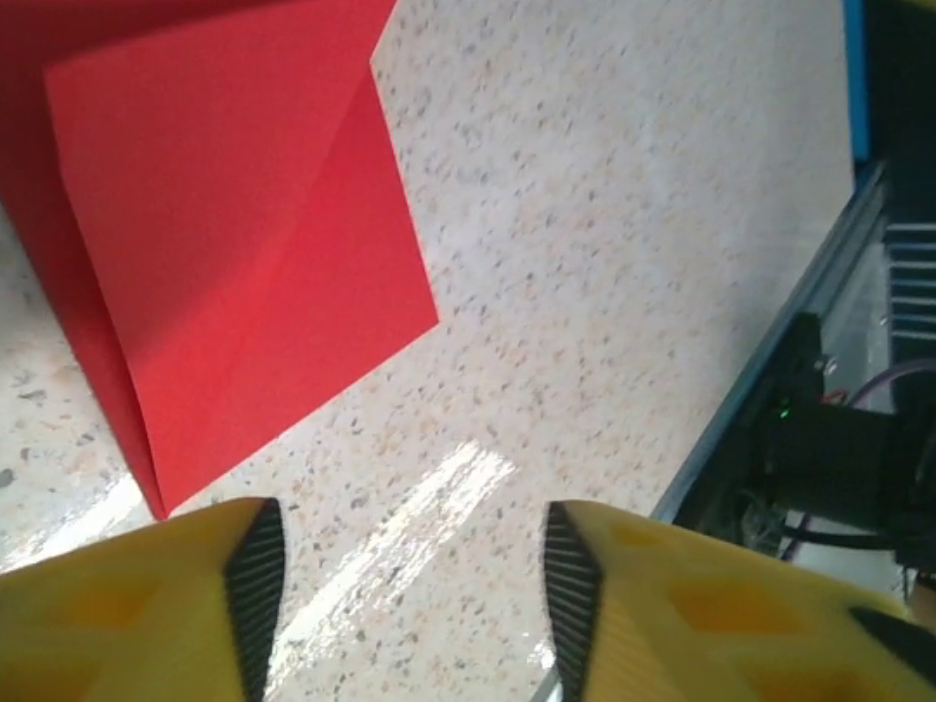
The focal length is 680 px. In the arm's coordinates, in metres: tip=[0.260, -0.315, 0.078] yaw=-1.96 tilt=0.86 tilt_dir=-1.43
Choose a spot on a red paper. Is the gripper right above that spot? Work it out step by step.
Red paper: at (151, 39)
Going straight down, the gripper lands at: (179, 427)
Error right in the picture ≈ -0.006 m
Error up in the picture ≈ 0.078 m
Picture right, in the arm's axes = (cos(yaw), sin(yaw)) = (cos(-1.96), sin(-1.96)) = (-0.379, -0.925)
Picture up, in the arm's axes = (-sin(yaw), cos(yaw)) = (0.925, -0.379)
Move = error right × picture right + error up × picture up = -0.006 × (-0.379, -0.925) + 0.078 × (0.925, -0.379) = (0.074, -0.024) m
New position = tip + move = (0.260, -0.315) + (0.074, -0.024) = (0.334, -0.339) m
Length of the move = √(0.074² + (-0.024)²) = 0.078 m
Lined up (within 0.02 m)? 0.078 ≥ 0.02, so no
